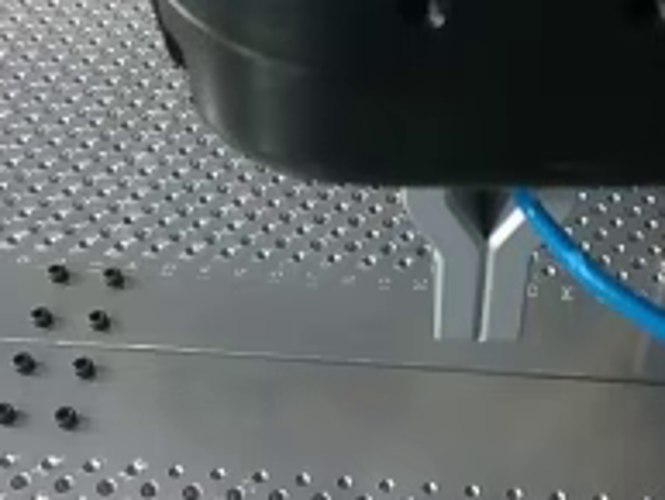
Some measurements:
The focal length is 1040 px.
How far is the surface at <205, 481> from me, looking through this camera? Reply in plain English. The distance from the camera to the surface at <205, 481> comes out to 49.4 cm.
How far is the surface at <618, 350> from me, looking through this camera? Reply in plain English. The distance from the camera to the surface at <618, 350> comes out to 53.5 cm.
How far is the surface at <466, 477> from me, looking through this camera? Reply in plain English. The distance from the camera to the surface at <466, 477> comes out to 48.9 cm.
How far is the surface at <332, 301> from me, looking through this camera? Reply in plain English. The distance from the camera to the surface at <332, 301> comes out to 56.3 cm.
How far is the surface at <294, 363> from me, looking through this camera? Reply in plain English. The distance from the camera to the surface at <294, 363> comes out to 53.7 cm.
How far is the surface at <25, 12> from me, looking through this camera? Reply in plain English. The distance from the camera to the surface at <25, 12> comes out to 74.8 cm.
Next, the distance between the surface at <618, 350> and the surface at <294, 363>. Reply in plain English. The straight-line distance between the surface at <618, 350> and the surface at <294, 363> is 16.8 cm.
